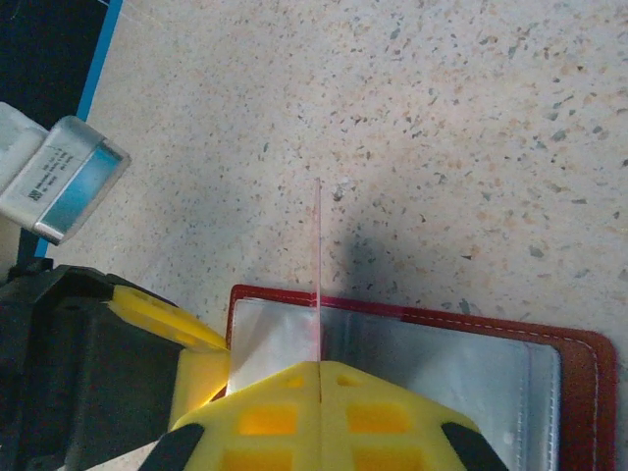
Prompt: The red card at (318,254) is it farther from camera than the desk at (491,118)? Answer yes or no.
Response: yes

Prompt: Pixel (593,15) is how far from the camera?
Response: I'd say 11.3 cm.

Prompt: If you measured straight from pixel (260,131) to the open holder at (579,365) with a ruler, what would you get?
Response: That's roughly 18.1 cm.

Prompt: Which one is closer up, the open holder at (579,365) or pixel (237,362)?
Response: Should be the open holder at (579,365).

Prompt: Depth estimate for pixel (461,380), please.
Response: Close to 11.0 cm.

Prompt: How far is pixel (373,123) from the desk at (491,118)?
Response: Best guess: 4.9 cm.

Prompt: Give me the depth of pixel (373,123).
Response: Its depth is about 16.2 cm.

